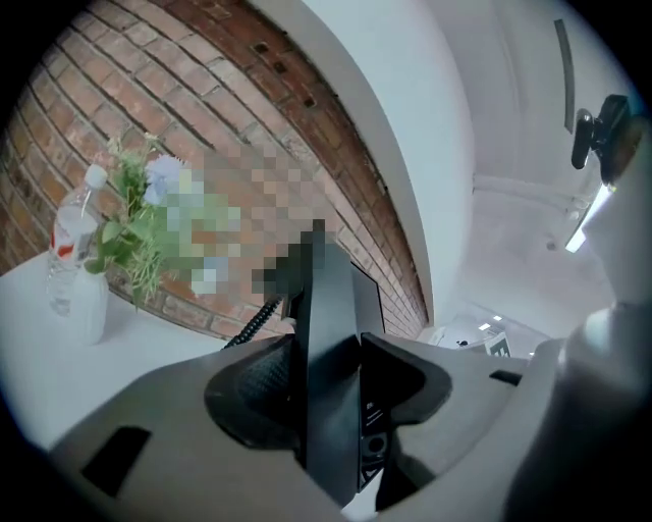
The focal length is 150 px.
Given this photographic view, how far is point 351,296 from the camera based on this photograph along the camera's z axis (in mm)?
118

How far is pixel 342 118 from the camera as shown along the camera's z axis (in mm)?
361

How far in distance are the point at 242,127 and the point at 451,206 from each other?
109.4 centimetres

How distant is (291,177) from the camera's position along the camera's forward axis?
34.5 centimetres

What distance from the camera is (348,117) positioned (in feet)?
1.21

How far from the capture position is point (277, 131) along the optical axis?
0.28 m

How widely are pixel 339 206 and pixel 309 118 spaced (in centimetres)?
25.9

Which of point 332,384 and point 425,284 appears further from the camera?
point 425,284

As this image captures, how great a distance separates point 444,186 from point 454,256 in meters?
0.99

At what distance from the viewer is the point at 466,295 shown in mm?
2098

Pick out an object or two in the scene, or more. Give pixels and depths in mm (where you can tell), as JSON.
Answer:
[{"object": "black coiled cord", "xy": [250, 325]}, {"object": "red label", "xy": [65, 250]}, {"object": "flat black desk telephone", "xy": [332, 306], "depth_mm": 105}]

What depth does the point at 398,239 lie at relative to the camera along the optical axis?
73.2cm

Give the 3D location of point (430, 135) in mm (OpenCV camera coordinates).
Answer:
(383, -466, 419)

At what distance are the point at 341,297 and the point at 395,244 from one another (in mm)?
707

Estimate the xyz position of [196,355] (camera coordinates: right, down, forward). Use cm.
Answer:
(-28.5, 20.8, 24.2)

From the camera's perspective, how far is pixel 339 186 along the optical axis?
1.426 ft

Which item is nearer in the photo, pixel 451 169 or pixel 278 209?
pixel 278 209

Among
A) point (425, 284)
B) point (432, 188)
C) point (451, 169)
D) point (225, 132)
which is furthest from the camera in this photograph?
point (425, 284)
